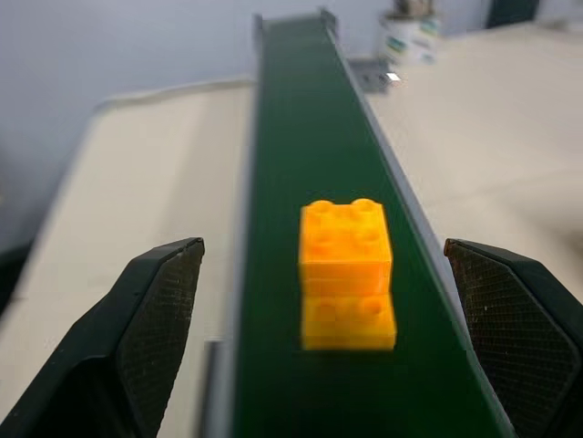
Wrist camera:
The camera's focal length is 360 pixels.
Query: checking depth order, the yellow-orange studded block at pixel (347,249) or the surface at (153,202) nearer the camera?
Result: the yellow-orange studded block at pixel (347,249)
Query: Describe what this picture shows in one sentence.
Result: A gripper's two black fingers are on either side of yellow-orange studded toy bricks on a long green conveyor belt, with pale tabletops around it.
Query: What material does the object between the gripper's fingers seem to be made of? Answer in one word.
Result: Plastic
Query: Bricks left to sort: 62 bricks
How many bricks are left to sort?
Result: There are 62 bricks left to sort.
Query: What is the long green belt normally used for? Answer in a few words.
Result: Moving items along
